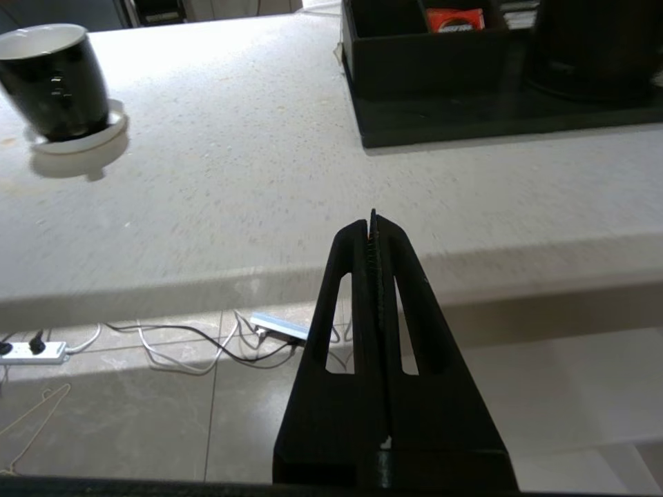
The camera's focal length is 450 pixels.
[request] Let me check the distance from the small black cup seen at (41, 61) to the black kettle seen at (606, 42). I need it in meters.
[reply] 0.489
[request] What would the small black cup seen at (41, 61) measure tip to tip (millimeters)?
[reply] 110
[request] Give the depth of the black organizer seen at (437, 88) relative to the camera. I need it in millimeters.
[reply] 450
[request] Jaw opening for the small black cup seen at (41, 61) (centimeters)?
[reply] 7.7
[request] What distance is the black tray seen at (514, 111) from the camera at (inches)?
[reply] 15.8
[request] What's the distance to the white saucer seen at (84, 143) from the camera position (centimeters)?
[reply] 40.9
